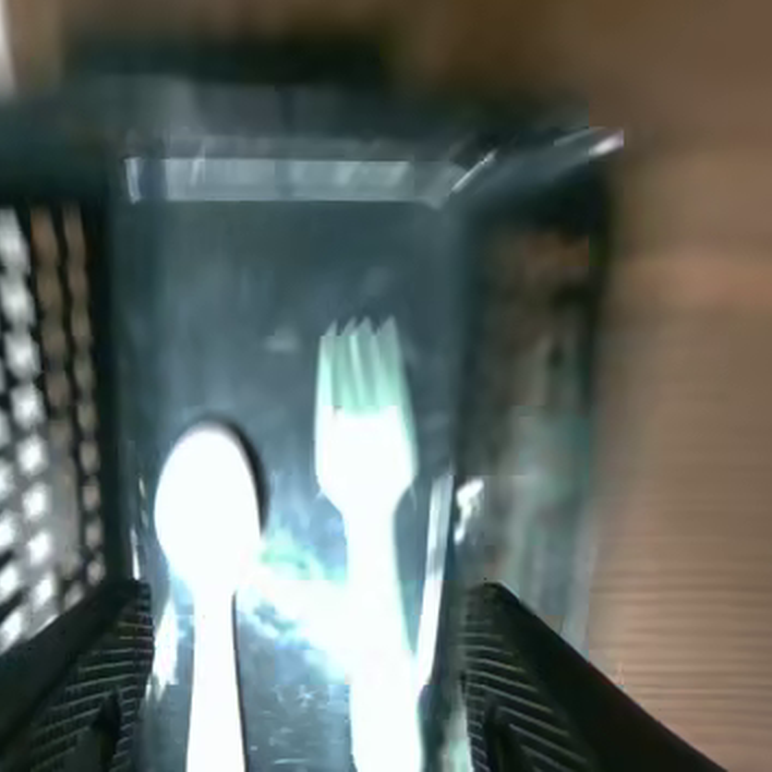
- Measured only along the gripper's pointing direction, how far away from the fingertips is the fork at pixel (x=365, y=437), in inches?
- 4.8 inches
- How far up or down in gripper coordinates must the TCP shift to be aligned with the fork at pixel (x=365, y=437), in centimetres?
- down by 3.9 centimetres
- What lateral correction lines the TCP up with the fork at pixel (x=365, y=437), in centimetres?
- right by 1.9 centimetres
